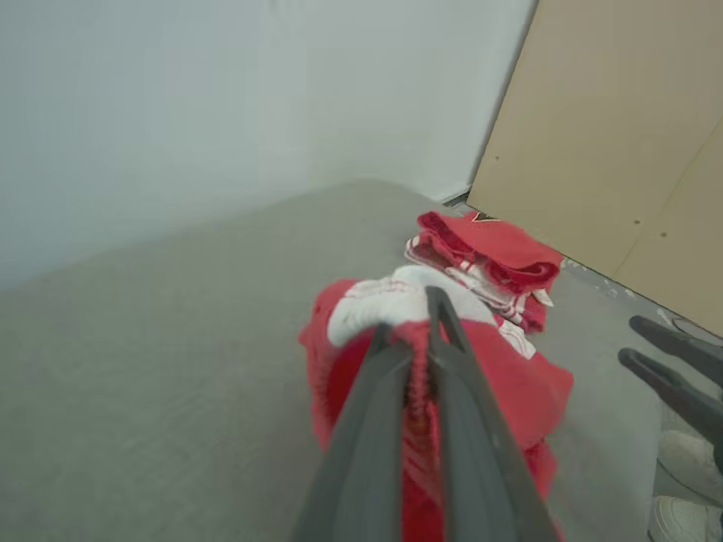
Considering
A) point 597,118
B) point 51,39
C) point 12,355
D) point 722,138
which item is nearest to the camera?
point 12,355

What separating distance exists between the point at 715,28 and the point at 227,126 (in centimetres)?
98.8

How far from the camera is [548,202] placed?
1130 millimetres

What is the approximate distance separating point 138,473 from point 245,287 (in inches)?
7.44

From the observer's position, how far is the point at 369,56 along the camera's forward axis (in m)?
0.663

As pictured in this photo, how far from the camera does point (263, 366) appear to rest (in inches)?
11.95

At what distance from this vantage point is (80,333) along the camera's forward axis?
30.6 cm

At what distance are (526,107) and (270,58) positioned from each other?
2.640ft

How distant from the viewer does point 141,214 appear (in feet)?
1.661

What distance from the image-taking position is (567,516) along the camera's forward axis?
26.0 centimetres

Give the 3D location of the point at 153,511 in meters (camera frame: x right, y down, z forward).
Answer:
(-0.111, 0.129, 0.208)

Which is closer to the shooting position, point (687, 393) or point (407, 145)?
point (687, 393)

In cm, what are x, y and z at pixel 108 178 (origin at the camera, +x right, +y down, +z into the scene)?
(-29.6, -10.9, 45.5)

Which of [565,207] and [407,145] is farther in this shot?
[565,207]

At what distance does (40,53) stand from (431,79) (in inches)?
27.70

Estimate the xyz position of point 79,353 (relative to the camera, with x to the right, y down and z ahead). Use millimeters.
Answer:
(-206, 60, 288)

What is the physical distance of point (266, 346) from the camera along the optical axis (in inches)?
12.69

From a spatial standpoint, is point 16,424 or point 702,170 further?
point 702,170

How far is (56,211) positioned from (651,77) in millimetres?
1143

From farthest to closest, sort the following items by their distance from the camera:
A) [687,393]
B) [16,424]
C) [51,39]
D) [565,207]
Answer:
[565,207] > [51,39] > [16,424] > [687,393]

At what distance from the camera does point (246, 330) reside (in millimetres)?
334

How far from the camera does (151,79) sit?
0.434 meters

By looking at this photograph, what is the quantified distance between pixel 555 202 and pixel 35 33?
3.883 ft
